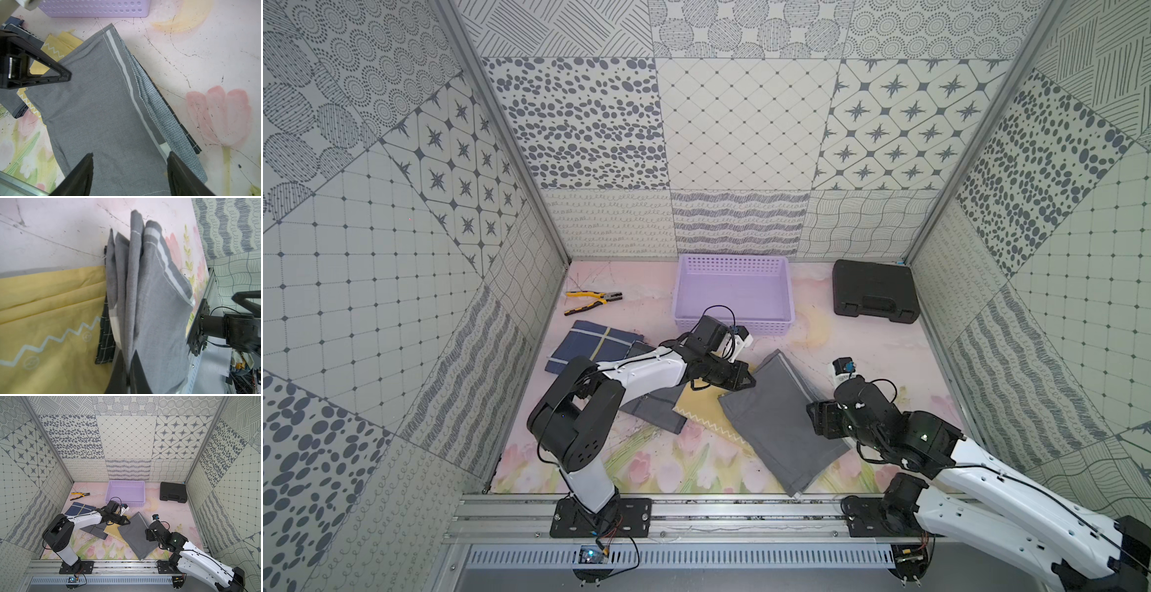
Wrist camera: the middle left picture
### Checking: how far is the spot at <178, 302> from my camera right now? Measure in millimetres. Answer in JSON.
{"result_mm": 202}

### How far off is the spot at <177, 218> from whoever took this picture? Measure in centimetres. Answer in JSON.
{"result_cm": 30.9}

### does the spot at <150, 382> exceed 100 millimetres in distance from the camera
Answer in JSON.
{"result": true}

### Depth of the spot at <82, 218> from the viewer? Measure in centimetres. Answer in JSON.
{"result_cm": 13.6}

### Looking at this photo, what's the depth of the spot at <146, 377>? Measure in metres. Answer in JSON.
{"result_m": 0.159}

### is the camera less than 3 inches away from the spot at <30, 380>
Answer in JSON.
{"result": false}

